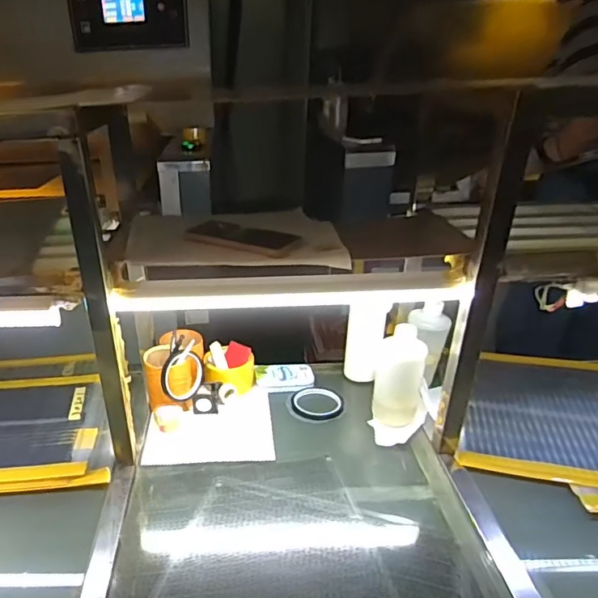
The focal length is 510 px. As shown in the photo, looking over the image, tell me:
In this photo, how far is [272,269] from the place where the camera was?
2.397 ft

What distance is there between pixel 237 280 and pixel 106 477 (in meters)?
0.360

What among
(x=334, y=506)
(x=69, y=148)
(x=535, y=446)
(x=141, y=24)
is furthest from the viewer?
(x=141, y=24)

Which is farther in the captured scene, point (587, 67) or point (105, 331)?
point (587, 67)

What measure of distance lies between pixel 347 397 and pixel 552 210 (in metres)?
0.498

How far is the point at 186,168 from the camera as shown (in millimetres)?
1773

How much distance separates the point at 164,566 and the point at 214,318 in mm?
1518

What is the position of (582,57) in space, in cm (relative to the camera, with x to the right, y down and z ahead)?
(75.4, -64.2, 167.5)

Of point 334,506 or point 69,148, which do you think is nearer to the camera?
point 69,148

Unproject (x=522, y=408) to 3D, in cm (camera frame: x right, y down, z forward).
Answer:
(39.1, 20.5, 97.6)

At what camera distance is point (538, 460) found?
837 mm

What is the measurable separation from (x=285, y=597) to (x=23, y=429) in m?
0.560

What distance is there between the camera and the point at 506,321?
2.076 metres

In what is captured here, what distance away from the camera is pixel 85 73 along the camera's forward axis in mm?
2439

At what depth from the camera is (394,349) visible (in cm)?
91.5

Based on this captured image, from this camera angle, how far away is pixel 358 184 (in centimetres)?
195.8

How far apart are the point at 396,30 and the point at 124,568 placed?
2337mm

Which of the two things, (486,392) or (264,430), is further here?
(486,392)

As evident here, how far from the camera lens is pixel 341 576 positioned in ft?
1.966

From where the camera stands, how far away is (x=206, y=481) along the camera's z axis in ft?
2.405

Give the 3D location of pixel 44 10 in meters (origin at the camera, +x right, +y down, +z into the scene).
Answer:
(-1.180, -1.304, 2.390)

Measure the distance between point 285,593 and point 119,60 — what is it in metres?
2.390

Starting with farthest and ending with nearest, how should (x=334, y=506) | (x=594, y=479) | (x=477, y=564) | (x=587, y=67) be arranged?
(x=587, y=67)
(x=594, y=479)
(x=334, y=506)
(x=477, y=564)
